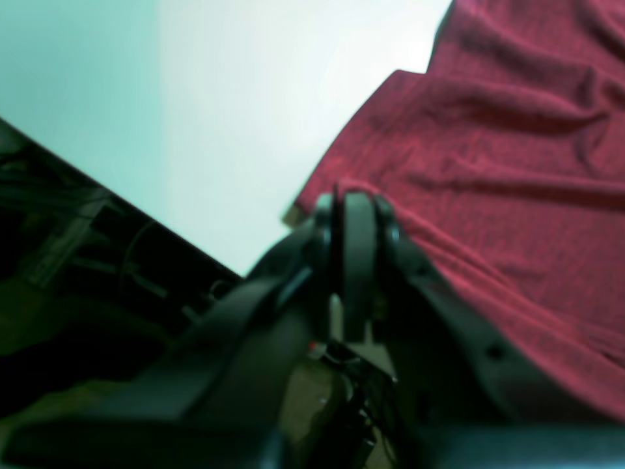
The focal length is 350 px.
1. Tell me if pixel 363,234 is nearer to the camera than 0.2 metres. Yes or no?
yes
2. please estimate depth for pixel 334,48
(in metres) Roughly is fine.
0.21 metres
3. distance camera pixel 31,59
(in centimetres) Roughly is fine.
20 centimetres
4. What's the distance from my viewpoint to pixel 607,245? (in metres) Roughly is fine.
0.21 metres
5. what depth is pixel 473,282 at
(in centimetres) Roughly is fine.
20 centimetres
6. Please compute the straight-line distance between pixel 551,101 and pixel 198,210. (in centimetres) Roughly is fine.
22 centimetres
